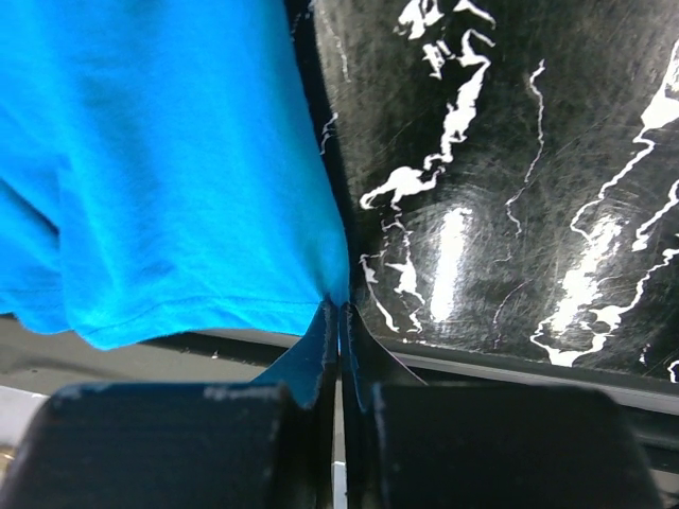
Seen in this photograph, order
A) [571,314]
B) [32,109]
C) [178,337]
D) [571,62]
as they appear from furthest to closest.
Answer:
[178,337], [571,314], [32,109], [571,62]

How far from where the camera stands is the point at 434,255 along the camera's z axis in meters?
0.129

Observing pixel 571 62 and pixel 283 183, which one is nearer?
pixel 571 62

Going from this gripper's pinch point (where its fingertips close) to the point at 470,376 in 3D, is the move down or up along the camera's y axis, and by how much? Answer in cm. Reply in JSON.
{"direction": "down", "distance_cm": 3.2}

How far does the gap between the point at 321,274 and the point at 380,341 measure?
0.169 feet

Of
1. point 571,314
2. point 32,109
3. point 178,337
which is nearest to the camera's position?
point 32,109

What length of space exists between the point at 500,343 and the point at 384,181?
3.23 inches

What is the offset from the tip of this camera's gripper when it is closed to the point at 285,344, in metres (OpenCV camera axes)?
(-0.027, 0.023, 0.057)

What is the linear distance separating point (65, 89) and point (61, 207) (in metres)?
0.049

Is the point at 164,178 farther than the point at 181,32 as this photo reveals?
Yes

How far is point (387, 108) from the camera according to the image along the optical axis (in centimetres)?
9.8

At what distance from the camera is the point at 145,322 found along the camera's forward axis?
0.530 feet

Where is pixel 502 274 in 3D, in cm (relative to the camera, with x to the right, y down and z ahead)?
(4.9, 0.5, 12.9)

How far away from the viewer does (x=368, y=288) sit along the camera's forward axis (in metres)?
0.149

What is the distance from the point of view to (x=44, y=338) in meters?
0.255

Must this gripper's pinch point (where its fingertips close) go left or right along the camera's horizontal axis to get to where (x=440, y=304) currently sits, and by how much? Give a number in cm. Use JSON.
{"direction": "right", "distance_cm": 3.6}

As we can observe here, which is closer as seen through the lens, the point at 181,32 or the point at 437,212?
the point at 181,32

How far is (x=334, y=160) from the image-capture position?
4.40 inches

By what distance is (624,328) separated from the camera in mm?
134

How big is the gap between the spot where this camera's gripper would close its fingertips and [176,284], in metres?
0.060

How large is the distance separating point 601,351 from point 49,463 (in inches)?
6.39

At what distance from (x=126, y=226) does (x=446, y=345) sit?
122 mm

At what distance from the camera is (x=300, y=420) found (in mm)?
43

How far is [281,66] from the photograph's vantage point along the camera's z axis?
9.2cm

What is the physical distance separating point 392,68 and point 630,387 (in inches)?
5.96

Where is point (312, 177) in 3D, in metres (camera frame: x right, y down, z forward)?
(-0.008, -0.022, 0.112)

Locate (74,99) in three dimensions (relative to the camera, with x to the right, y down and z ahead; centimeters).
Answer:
(-6.7, -4.0, 10.3)
